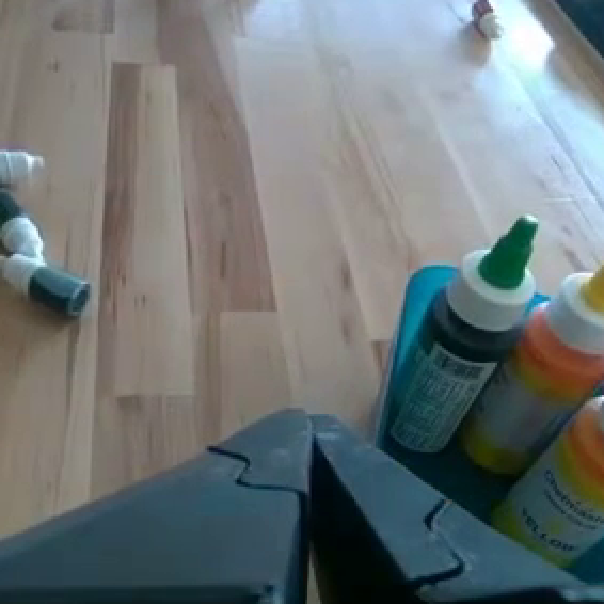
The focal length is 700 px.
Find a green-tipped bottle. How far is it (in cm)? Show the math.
Position in the image: (474, 321)
Endpoints: (429, 307), (504, 357)
Size in pixels = √((504 − 429)² + (357 − 307)²) = 90 px
Physical size ≈ 3.2 cm
Depth = focal length × physical size ÷ size in pixels = 700 × 3.2 ÷ 90 = 24.9 cm
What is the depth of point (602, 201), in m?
0.46
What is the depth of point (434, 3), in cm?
62.1
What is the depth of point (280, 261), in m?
0.38
